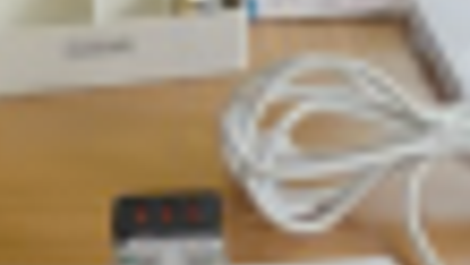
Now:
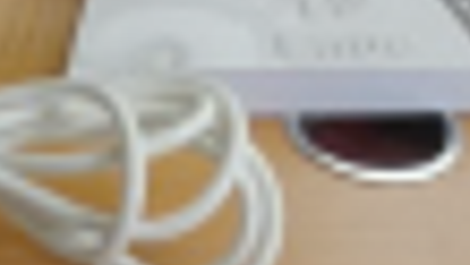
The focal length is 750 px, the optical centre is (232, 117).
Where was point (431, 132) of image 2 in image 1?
out of view
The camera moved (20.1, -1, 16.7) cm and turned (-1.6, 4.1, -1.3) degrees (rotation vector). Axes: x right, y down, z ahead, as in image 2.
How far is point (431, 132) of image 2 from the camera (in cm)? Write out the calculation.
Match in image 1: out of view, so can't triangulate
Depth: about 35.4 cm
